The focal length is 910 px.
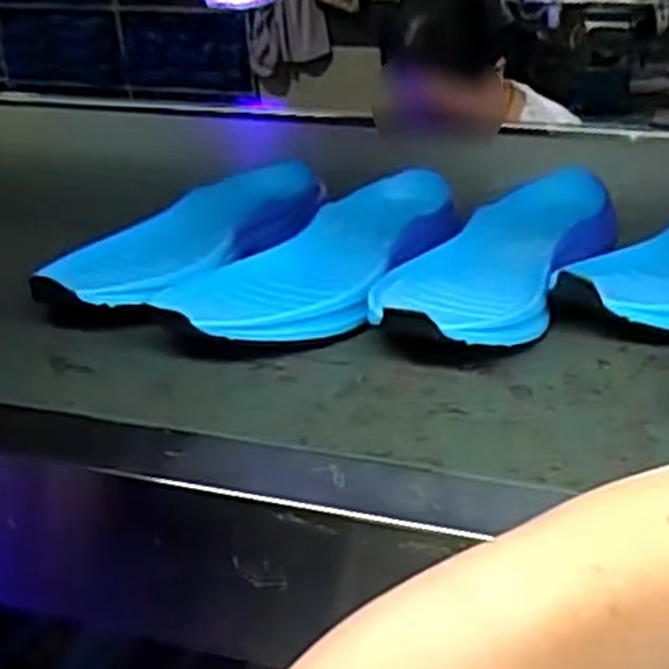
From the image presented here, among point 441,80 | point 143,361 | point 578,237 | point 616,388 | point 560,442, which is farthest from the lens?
point 441,80

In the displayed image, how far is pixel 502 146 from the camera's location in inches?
53.00

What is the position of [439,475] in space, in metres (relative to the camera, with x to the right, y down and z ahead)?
(0.044, 0.059, 0.373)

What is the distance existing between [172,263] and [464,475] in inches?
10.47

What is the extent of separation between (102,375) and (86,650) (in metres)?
0.437

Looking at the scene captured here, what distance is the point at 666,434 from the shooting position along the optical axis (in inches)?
15.81

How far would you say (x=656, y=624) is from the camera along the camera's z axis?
25.1cm

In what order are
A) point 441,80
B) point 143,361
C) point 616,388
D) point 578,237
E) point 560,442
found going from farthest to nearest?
point 441,80, point 578,237, point 143,361, point 616,388, point 560,442

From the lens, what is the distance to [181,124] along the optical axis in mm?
1356

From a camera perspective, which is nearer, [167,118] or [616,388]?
[616,388]

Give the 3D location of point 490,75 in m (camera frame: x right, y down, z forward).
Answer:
(0.223, -0.359, 1.322)

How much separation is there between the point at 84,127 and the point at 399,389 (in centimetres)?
97.3

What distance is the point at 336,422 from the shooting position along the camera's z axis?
16.83 inches

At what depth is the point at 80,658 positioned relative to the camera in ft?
2.672

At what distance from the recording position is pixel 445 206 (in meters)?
0.620

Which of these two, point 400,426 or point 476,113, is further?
point 476,113

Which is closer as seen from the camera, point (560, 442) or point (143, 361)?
point (560, 442)

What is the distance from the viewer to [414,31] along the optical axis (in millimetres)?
1258

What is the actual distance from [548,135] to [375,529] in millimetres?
1091

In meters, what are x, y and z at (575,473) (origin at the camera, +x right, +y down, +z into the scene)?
(0.103, 0.059, 0.377)

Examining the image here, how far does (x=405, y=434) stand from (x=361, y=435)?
0.067 ft

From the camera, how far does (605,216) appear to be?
23.51 inches

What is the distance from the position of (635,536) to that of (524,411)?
171 millimetres
